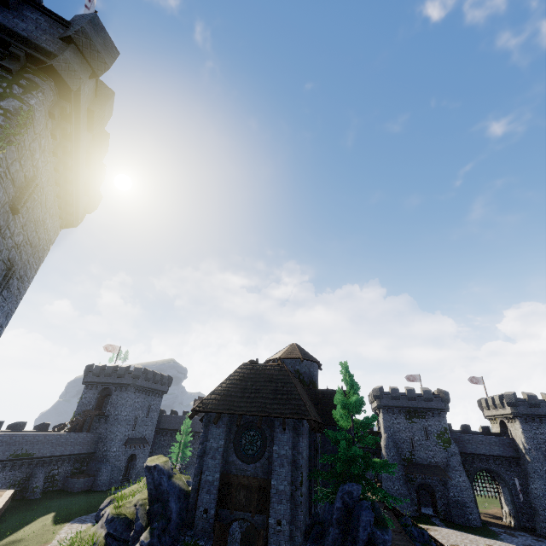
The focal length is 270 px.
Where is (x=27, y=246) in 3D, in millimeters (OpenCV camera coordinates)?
(-11125, -1219, 12383)

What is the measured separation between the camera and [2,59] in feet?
28.7

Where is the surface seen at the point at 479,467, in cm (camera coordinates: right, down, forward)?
(3222, 3048, 4269)

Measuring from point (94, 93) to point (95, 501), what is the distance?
43.7 metres

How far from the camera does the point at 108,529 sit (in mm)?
13711

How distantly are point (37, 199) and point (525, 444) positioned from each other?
206 feet

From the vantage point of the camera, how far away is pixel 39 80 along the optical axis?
9195 mm

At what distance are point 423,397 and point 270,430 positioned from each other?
4100cm

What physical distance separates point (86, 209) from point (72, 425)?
127 feet

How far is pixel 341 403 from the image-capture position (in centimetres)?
1761

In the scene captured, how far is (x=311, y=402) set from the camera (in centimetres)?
2577

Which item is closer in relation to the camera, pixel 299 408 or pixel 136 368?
pixel 299 408

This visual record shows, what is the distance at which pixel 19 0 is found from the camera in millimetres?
9258

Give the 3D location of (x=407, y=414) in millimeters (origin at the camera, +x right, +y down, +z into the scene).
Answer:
(22318, 23451, 45344)

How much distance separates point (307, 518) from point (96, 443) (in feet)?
140

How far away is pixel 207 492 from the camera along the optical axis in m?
14.2

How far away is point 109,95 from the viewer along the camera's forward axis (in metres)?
12.6

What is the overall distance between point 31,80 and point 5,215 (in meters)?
4.58

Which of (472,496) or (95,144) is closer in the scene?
(95,144)

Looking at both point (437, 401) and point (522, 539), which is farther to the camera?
point (437, 401)

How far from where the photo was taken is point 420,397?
45.9 meters

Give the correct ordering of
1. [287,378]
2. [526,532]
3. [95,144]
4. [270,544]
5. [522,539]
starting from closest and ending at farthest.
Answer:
[270,544], [95,144], [287,378], [522,539], [526,532]

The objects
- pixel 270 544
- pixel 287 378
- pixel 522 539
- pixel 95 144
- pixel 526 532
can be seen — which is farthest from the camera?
pixel 526 532
